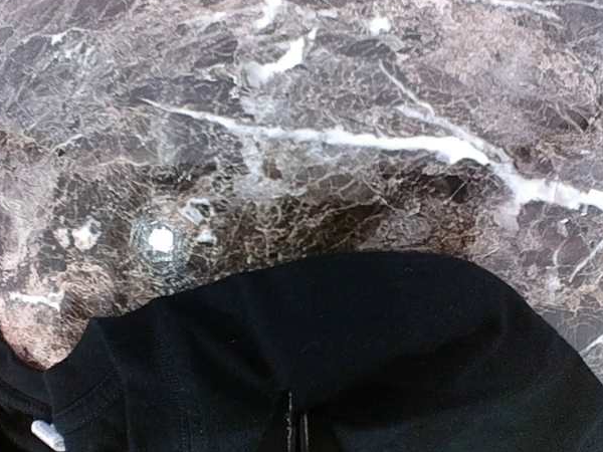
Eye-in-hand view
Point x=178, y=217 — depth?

Roughly 0.120 m from the viewpoint.

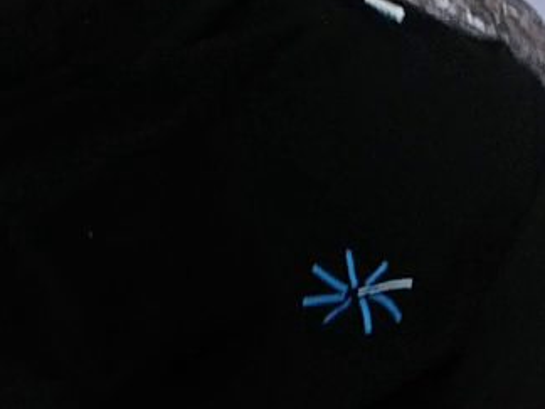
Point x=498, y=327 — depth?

Roughly 0.283 m from the viewpoint.

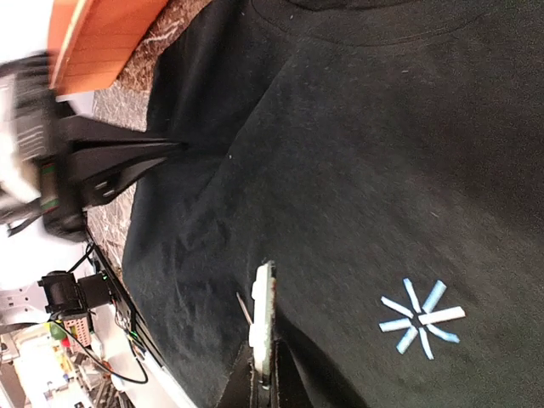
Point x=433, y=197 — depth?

Roughly 0.135 m from the viewpoint.

